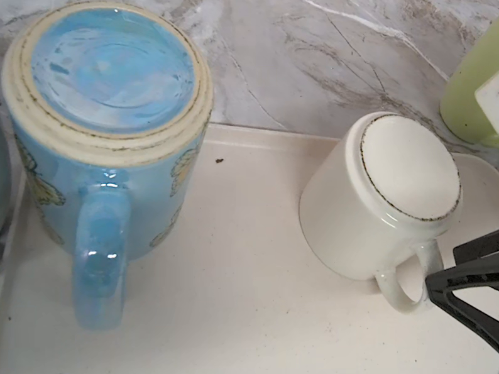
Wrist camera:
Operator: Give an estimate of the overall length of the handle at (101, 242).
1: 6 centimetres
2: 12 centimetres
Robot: 1
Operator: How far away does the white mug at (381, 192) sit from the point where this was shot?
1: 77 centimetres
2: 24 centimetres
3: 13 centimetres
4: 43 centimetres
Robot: 2
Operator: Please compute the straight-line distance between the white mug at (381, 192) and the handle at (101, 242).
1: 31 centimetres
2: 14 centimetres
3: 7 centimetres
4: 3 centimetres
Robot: 2
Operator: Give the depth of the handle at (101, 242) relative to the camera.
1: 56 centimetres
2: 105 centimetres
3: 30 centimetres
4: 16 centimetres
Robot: 4
